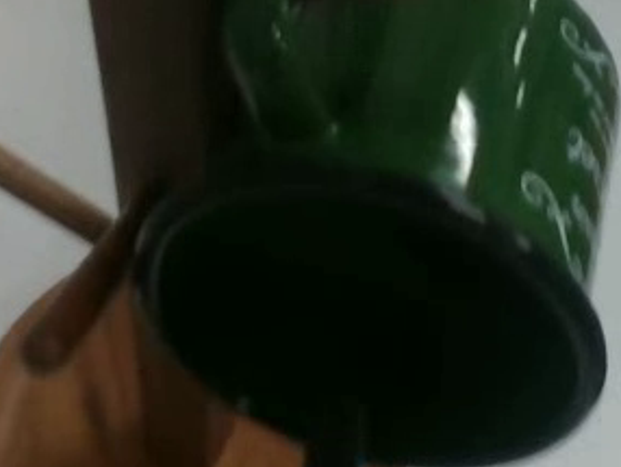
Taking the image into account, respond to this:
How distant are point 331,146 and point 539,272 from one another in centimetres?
4.2

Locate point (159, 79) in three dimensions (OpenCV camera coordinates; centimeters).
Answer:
(-2.8, -2.9, 24.8)

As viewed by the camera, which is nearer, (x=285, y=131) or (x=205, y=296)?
(x=285, y=131)

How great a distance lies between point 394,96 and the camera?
0.750ft

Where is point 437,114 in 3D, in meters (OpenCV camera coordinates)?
(0.022, -0.021, 0.227)

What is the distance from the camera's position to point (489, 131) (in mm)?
229

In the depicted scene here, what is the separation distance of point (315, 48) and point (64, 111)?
13.33 inches

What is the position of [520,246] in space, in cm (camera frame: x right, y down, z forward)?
(3.5, 0.2, 22.0)

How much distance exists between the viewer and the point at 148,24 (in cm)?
23.5

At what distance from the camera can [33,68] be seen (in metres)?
0.560

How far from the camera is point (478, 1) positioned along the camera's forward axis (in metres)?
0.243

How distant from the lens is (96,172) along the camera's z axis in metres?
0.538

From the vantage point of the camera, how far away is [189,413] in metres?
0.414

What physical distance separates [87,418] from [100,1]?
261mm

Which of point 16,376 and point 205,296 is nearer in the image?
point 205,296

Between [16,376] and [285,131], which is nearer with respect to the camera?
[285,131]

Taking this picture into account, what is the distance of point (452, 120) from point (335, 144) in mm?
22

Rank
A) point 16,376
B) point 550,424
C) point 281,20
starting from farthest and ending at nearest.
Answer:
1. point 16,376
2. point 550,424
3. point 281,20

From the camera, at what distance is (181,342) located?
271 millimetres

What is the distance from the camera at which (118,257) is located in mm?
270

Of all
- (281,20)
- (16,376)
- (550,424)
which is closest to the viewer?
(281,20)

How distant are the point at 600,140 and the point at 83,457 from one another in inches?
10.43
